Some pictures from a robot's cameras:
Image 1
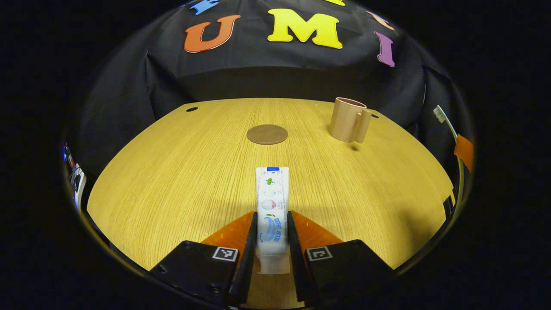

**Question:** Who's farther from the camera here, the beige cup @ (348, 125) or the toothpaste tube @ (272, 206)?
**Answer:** the beige cup

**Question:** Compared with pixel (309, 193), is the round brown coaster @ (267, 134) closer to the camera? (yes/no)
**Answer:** no

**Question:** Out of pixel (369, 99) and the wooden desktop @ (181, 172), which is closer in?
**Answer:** the wooden desktop @ (181, 172)

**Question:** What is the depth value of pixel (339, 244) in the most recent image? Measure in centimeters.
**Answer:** 6.5 cm

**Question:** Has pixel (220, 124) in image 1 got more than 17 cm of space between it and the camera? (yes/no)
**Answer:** yes

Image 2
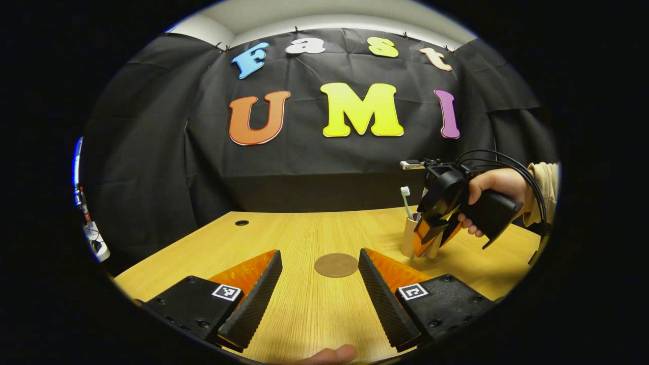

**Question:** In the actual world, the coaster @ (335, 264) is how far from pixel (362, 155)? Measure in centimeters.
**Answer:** 46.9 cm

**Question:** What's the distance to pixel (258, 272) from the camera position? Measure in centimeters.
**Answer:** 9.9 cm

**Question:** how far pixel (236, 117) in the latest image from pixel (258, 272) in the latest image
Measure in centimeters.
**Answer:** 72.3 cm

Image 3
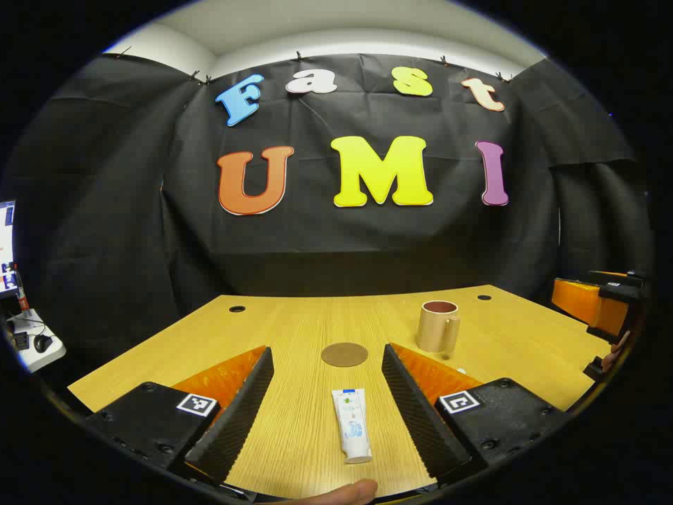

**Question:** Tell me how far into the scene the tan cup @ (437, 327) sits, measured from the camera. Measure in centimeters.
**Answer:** 35.0 cm

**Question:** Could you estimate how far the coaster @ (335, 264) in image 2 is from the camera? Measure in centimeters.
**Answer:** 27.7 cm

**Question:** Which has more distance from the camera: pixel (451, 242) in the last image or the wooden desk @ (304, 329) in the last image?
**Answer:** pixel (451, 242) in the last image

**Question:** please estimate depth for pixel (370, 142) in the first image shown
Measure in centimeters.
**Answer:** 29.6 cm

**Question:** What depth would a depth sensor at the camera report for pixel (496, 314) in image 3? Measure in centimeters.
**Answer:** 48.3 cm

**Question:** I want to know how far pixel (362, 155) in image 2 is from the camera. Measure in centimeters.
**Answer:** 61.5 cm

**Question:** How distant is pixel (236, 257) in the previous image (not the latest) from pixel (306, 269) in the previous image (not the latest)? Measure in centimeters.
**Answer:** 15.9 cm

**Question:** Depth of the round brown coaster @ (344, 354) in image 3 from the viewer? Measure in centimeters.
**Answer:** 37.9 cm

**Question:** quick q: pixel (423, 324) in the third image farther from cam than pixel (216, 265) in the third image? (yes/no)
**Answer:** no

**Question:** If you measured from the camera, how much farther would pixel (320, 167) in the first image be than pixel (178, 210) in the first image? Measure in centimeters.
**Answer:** 7.8 cm

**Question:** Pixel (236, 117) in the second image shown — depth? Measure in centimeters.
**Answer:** 59.1 cm

